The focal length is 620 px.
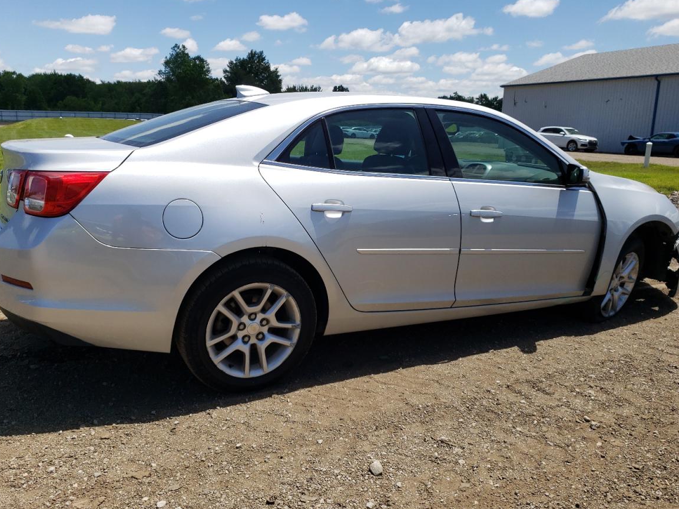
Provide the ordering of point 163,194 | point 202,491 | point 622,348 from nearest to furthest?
point 202,491 < point 163,194 < point 622,348

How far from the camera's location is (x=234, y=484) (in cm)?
265

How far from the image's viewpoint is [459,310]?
4108mm

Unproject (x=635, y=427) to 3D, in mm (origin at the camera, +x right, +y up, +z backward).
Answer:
(1554, -910, -3288)

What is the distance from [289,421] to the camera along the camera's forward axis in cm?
320

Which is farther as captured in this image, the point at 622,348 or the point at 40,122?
the point at 40,122

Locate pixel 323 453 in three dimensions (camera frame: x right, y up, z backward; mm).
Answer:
(-75, -934, -2914)

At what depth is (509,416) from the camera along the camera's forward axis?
333 cm

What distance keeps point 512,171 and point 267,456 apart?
256 centimetres

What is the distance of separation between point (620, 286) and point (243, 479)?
140 inches

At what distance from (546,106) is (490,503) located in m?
51.1

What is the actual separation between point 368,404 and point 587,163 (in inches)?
864

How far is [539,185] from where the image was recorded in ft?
14.1

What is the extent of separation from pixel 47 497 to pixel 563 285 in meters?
3.53

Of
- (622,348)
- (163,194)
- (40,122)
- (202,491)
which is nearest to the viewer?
(202,491)

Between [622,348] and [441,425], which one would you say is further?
[622,348]

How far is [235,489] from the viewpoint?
2614mm

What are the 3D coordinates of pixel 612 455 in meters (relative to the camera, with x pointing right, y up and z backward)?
(1.32, -0.97, -3.01)

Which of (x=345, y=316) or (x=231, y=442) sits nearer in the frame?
(x=231, y=442)

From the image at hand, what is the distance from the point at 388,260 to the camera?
366cm

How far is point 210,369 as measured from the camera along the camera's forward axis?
129 inches

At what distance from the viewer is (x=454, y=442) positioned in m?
3.05

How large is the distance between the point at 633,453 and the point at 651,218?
2.42m
